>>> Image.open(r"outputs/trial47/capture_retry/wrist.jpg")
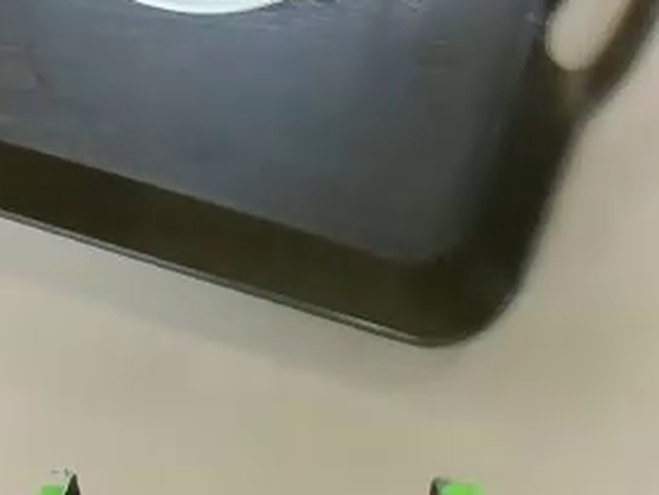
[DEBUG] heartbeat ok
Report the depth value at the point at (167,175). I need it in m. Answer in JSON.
{"result_m": 0.312}
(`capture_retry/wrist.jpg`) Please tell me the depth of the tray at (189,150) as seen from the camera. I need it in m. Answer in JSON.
{"result_m": 0.308}
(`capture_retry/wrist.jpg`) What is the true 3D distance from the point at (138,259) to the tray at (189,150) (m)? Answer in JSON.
{"result_m": 0.043}
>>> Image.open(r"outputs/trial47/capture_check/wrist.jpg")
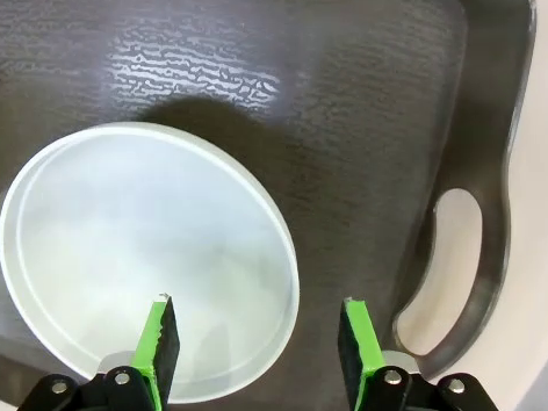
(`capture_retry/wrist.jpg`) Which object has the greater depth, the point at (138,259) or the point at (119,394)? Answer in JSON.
{"result": "point at (119,394)"}
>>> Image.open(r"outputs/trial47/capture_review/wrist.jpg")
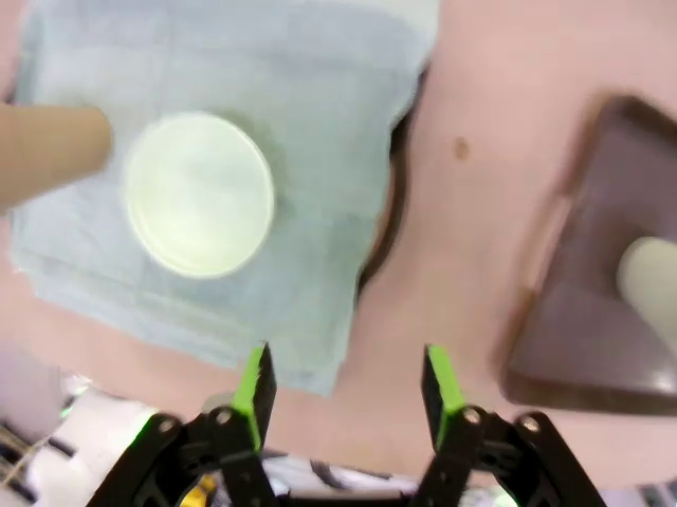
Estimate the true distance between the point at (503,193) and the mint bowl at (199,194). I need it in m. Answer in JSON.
{"result_m": 0.230}
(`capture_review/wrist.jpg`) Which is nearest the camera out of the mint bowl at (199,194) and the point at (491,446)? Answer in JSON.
{"result": "point at (491,446)"}
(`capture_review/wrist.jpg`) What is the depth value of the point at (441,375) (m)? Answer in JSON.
{"result_m": 0.123}
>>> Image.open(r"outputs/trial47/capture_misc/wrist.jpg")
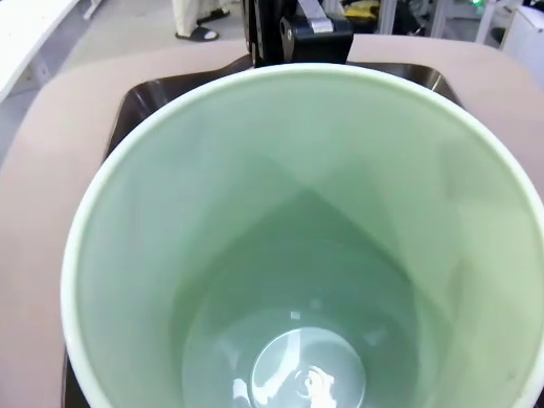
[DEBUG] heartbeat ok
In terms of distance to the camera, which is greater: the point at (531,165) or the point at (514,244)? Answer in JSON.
{"result": "point at (531,165)"}
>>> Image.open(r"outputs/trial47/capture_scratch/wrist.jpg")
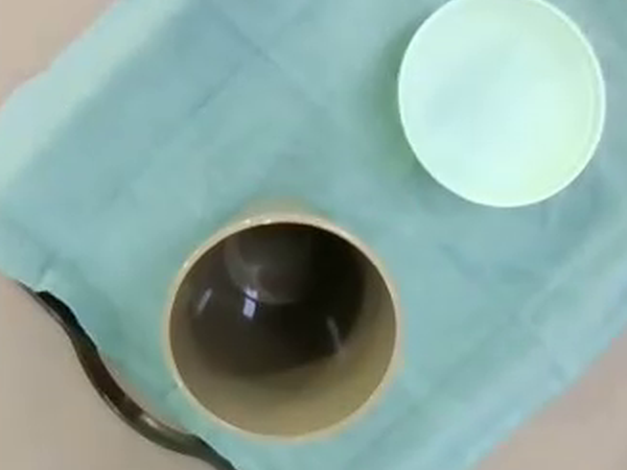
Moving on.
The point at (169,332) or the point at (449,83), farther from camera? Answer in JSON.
{"result": "point at (449,83)"}
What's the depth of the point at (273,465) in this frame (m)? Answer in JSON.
{"result_m": 0.416}
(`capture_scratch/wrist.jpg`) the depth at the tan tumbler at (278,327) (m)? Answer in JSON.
{"result_m": 0.390}
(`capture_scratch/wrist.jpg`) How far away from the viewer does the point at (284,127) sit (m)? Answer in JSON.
{"result_m": 0.393}
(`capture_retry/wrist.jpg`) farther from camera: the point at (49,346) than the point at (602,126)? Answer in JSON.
{"result": true}
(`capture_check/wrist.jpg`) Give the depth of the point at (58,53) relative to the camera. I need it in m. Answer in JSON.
{"result_m": 0.161}
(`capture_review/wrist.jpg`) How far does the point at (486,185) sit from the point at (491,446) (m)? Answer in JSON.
{"result_m": 0.224}
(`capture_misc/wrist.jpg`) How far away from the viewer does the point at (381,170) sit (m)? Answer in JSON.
{"result_m": 0.125}
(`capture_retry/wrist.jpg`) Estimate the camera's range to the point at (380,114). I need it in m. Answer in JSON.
{"result_m": 0.299}
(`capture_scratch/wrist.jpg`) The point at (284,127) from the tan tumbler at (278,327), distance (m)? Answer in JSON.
{"result_m": 0.113}
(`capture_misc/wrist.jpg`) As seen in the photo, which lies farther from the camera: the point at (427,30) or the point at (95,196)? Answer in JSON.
{"result": "point at (427,30)"}
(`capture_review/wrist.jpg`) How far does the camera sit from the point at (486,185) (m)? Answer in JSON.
{"result_m": 0.277}
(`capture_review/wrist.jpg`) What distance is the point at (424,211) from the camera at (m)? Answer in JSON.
{"result_m": 0.290}
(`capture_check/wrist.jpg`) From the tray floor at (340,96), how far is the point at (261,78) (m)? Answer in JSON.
{"result_m": 0.032}
